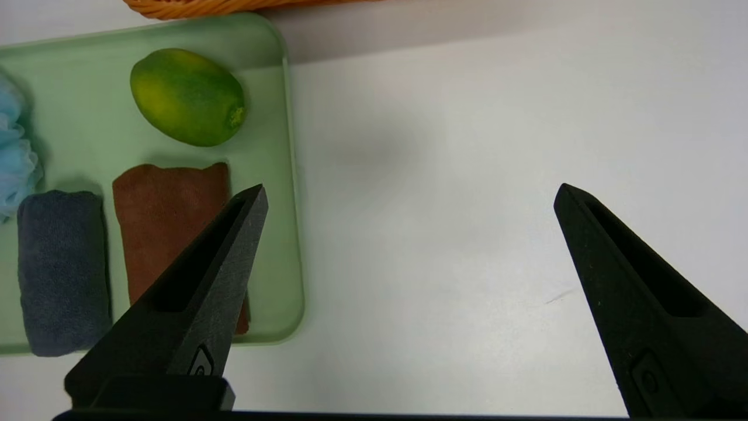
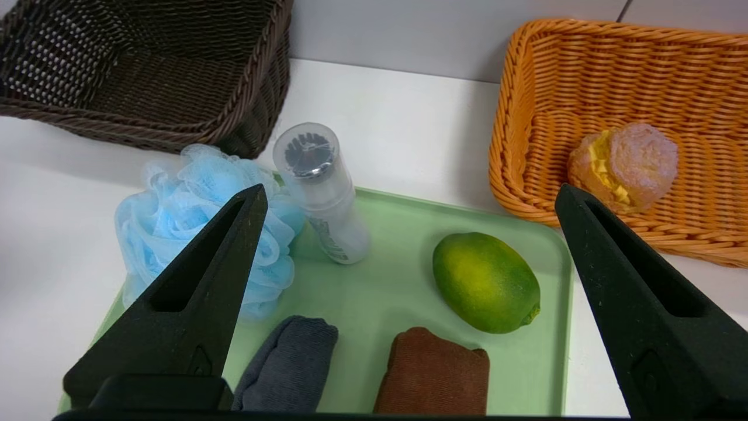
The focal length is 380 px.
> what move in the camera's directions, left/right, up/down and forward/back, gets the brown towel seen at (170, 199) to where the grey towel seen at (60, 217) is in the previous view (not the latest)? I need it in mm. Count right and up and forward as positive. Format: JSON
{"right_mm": -91, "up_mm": -13, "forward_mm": 13}
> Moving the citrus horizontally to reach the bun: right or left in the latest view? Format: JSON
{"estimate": "right"}
